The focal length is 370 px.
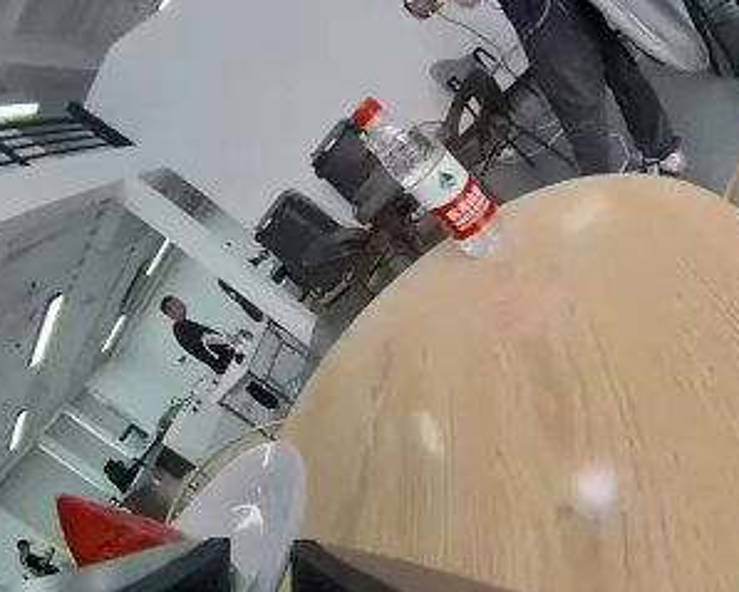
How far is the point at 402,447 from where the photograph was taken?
323 millimetres

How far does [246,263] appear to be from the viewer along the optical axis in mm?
3220

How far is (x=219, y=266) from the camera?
3100 mm

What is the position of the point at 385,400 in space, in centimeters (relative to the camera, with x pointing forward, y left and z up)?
(39.6, -2.0, -11.0)

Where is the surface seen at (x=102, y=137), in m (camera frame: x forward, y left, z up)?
(3.190, 2.623, 1.790)

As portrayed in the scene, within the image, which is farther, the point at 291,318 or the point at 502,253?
the point at 291,318

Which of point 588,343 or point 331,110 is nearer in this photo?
point 588,343

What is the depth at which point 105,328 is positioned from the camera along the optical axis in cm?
425.8

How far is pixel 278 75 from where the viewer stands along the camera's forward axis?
3.057 metres

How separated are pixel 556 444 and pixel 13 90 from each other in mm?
5453

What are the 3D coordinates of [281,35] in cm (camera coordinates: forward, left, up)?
(293.5, 62.0, 225.8)

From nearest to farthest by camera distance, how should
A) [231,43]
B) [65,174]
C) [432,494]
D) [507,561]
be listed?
[507,561] → [432,494] → [65,174] → [231,43]

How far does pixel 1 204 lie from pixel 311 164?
232.8 cm

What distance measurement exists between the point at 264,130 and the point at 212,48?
913mm

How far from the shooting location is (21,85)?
115.98 inches

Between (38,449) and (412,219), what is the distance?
18.405 feet

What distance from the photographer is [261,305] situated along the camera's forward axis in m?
3.235

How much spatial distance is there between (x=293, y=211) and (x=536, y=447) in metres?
3.134

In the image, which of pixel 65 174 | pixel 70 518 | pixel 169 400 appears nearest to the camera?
pixel 70 518

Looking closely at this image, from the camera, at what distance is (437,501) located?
252 mm

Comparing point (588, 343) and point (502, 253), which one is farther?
point (502, 253)

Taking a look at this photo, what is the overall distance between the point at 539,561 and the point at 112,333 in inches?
214.57

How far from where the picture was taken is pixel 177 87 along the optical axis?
309.3 cm
